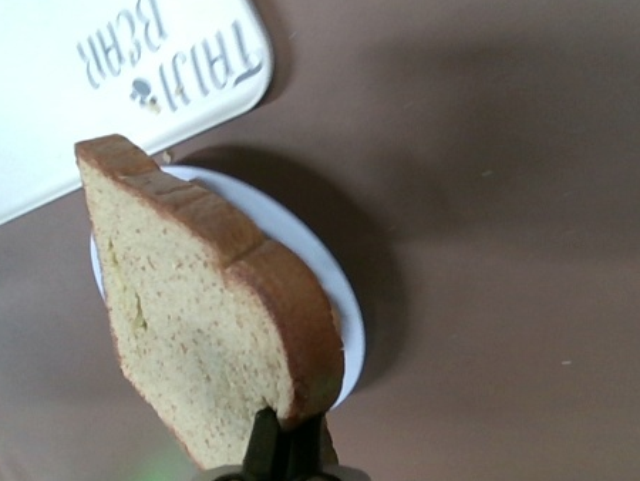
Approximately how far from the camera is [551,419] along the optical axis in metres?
0.366

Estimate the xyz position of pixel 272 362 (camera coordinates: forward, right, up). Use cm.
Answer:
(14.3, -1.2, -3.1)

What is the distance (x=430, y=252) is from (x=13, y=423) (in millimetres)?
654

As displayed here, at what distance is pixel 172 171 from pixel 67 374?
1.180 ft

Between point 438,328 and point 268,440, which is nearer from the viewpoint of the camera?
point 268,440

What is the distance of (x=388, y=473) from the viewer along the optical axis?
466 mm

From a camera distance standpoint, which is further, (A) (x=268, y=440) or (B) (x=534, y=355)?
(B) (x=534, y=355)

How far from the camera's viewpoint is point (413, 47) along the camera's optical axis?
0.282 m

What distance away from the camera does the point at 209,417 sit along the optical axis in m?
0.182

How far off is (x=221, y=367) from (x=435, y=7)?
0.203 metres

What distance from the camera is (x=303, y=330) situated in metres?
0.140

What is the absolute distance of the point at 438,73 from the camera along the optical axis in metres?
0.283

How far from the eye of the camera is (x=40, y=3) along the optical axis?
0.360 meters

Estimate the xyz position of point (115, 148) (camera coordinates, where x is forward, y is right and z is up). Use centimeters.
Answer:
(19.0, -7.0, 3.2)

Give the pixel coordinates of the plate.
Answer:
(330, 286)

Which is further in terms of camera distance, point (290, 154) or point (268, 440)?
point (290, 154)

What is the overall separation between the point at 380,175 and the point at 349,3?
97 millimetres

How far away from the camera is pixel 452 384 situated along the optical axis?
0.387 metres
